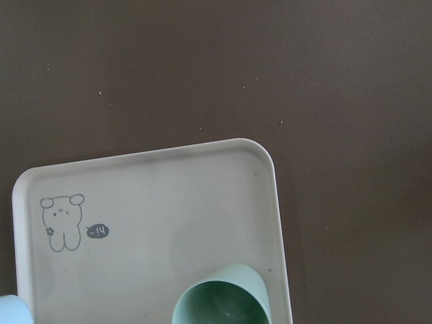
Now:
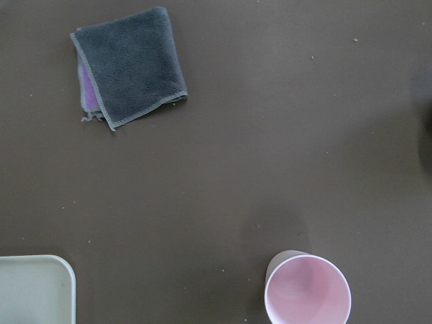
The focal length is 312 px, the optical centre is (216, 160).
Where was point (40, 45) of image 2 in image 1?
out of view
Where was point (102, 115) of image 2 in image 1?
out of view
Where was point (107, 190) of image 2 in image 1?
[296, 60]
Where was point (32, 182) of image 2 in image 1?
[203, 64]
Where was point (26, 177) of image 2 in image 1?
[196, 60]
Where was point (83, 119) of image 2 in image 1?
out of view
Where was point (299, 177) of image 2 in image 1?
out of view
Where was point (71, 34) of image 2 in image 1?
out of view
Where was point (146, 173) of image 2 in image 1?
[344, 33]
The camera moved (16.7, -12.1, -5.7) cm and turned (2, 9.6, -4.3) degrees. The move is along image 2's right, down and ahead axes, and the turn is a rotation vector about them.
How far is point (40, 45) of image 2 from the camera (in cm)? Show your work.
Match in image 1: out of view, so can't triangulate
Depth by eye: about 40.6 cm
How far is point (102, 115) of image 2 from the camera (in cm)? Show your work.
Match in image 1: out of view, so can't triangulate
Depth by eye: about 38.4 cm
